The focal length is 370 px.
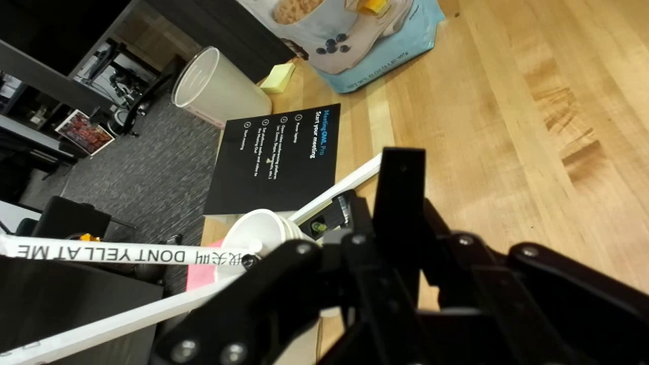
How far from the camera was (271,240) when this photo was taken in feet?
1.067

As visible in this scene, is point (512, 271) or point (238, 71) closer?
point (512, 271)

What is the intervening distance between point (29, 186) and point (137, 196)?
144.51 inches

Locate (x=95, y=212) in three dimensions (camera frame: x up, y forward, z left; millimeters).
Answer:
(-253, 3166, 1951)

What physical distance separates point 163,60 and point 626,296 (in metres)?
5.762

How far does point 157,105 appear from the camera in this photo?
4785 mm

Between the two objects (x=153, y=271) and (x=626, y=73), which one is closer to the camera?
(x=626, y=73)

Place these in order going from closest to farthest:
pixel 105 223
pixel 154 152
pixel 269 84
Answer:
pixel 269 84, pixel 105 223, pixel 154 152

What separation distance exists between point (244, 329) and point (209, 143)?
3.390 metres

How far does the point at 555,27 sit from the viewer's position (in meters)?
0.338

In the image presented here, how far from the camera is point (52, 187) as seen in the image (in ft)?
19.892

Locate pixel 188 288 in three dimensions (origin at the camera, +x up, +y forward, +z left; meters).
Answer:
(-0.149, 0.524, 0.192)

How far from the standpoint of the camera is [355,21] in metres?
0.388

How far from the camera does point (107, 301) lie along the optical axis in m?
2.298

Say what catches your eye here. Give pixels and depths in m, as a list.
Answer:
- black card (276,162): 0.480 m
- dark bar (402,173): 0.148 m

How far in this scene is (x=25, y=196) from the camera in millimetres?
6062

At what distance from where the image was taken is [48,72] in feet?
14.758

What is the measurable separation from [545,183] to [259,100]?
0.416m
